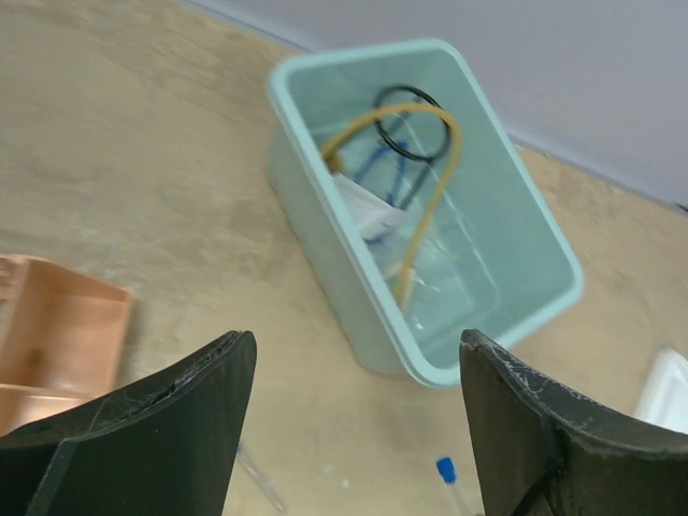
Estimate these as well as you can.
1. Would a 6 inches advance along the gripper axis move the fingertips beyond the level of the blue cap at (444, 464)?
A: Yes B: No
A
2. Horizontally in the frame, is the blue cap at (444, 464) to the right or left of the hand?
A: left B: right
B
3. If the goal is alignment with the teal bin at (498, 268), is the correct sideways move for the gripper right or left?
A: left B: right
B
